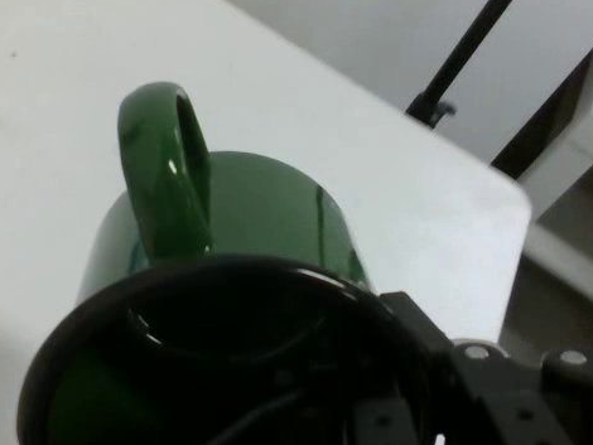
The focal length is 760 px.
How far into the scene is the spot at <502, 130>, counting from the camera? A rough figure will do.
=> The depth is 40 in.
Is the spot at <106, 81> or the green mug at <232, 275> the nearer one?
=> The green mug at <232, 275> is closer.
the spot at <56, 29> vs the spot at <411, 349>, which is further away
=> The spot at <56, 29> is farther.
